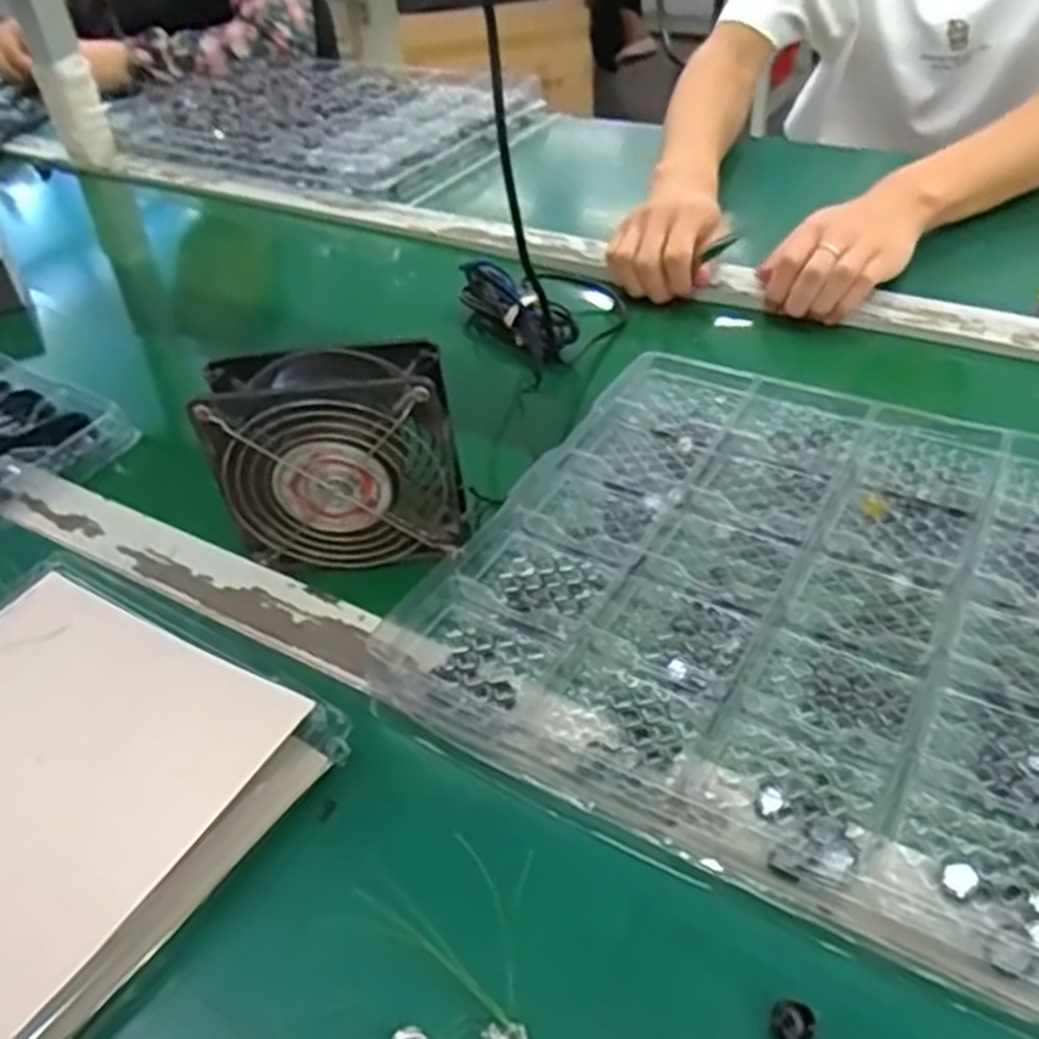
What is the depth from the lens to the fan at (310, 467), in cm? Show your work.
Edge pixels: (201, 443), (456, 444)
Actual size across the line of sight ≈ 13.0 cm
Size in pixels = √((456 - 201)² + (444 - 443)²) = 255 px
Focal length ≈ 920 px
Distance from the camera = focal length × actual size / size in pixels = 920 × 13.0 / 255 = 46.9 cm
